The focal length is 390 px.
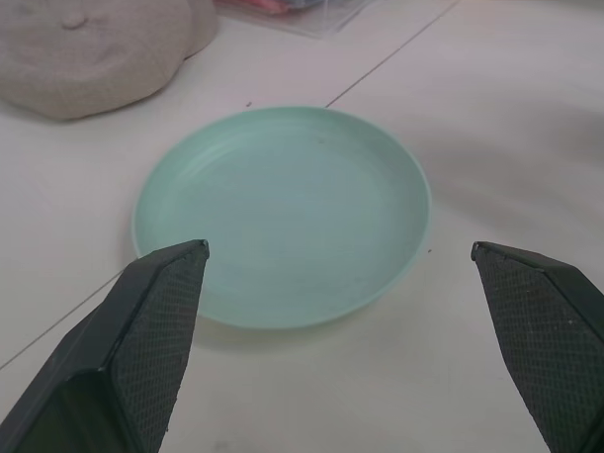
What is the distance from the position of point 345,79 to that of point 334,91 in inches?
0.92

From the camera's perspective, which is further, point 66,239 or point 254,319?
point 66,239

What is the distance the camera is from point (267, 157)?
290 mm

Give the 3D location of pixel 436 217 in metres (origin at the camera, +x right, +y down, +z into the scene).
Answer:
(0.087, -0.006, 0.252)

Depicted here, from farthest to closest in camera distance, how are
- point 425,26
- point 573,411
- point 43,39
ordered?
point 425,26 > point 43,39 > point 573,411

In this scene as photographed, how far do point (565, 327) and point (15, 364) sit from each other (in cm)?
24.7

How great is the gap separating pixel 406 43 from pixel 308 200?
25.8cm

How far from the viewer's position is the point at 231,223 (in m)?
0.256

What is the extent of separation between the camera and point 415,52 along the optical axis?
39.8 centimetres

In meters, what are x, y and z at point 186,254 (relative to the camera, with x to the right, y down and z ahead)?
(-0.026, 0.006, 0.088)

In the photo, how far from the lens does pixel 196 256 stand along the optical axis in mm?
94

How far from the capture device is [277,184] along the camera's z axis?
0.274 metres

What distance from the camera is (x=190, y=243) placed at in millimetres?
95

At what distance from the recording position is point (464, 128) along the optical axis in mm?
312

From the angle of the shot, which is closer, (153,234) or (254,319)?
(254,319)

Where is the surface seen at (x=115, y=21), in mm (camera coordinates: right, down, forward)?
(-171, -188, 353)

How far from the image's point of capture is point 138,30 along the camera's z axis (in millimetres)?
349

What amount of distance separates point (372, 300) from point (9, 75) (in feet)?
1.197

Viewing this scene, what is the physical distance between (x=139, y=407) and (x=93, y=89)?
0.339 m

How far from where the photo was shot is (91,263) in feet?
0.796

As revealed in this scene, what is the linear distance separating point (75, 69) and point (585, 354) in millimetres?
395

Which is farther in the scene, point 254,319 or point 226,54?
point 226,54

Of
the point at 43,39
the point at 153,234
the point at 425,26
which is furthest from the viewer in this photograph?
the point at 425,26
